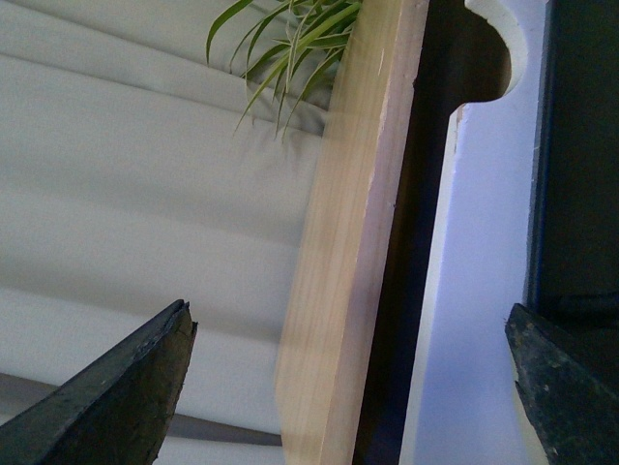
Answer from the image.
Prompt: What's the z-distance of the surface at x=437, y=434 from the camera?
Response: about 9.3 cm

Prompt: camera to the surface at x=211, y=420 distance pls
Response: about 38.7 cm

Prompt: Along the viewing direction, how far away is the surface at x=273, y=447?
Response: about 39.3 cm

